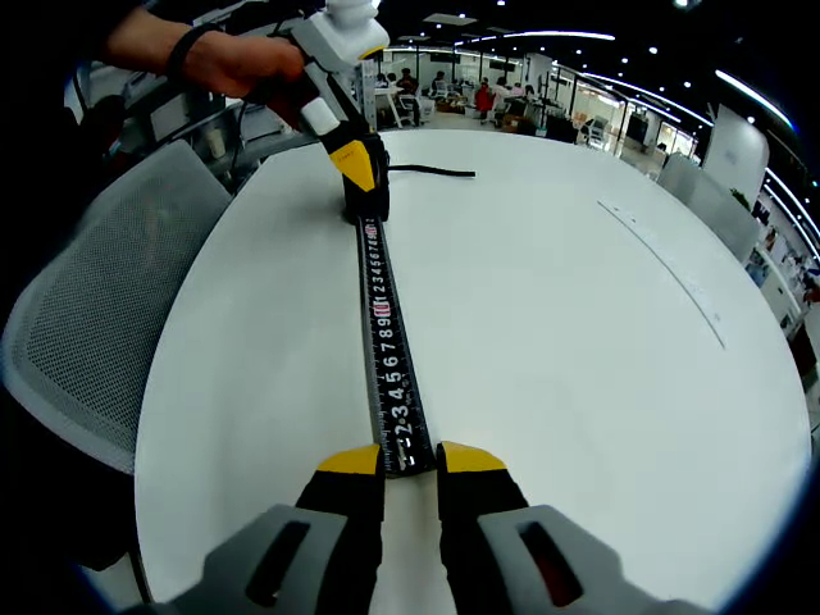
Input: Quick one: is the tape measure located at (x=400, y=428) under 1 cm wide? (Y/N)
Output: N
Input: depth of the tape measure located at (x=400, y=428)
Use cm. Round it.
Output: 12 cm
